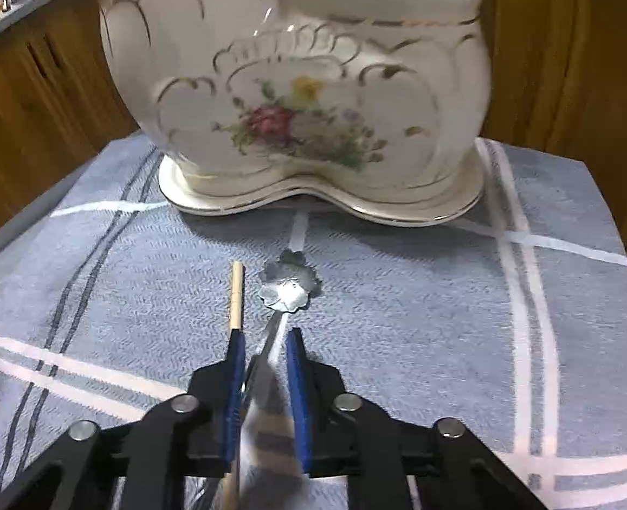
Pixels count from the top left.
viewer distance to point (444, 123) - 10.8 cm
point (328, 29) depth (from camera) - 9.4 cm
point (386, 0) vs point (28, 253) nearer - point (386, 0)
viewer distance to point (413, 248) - 16.2 cm
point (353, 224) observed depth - 17.5 cm
